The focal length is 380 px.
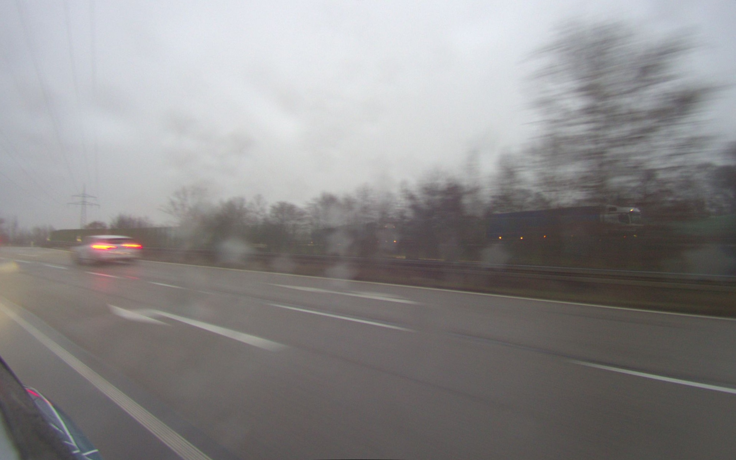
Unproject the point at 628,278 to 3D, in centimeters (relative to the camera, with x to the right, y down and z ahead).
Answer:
(564, 103, 811)

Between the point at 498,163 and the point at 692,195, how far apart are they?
16596 mm

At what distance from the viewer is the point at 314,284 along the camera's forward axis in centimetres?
1116

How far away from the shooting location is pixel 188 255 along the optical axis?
1999 centimetres

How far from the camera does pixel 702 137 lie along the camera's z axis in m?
13.3

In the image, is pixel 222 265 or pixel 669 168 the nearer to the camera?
pixel 669 168

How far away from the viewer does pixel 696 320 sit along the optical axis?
21.8 ft

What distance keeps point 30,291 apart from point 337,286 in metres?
8.45

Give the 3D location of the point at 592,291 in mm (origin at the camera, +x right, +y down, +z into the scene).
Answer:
(5429, 1449, 9006)

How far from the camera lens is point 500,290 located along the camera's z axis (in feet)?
30.5

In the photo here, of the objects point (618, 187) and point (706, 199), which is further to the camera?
point (618, 187)

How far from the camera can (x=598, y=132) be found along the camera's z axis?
42.2ft

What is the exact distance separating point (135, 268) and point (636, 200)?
2043cm

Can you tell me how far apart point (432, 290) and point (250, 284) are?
17.4 feet

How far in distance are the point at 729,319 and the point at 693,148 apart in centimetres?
959

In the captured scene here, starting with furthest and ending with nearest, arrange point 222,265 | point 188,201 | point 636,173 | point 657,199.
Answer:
point 188,201
point 222,265
point 657,199
point 636,173

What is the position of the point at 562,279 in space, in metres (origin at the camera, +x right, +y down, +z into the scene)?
(4.68, 1.15, 8.93)

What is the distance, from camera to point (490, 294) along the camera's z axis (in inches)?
353

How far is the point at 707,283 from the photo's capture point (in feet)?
24.1

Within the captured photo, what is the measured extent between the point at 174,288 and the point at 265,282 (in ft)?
8.28

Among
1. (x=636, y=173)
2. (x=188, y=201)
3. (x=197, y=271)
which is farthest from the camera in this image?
(x=188, y=201)

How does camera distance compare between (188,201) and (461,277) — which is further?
(188,201)

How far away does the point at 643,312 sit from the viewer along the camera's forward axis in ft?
24.4
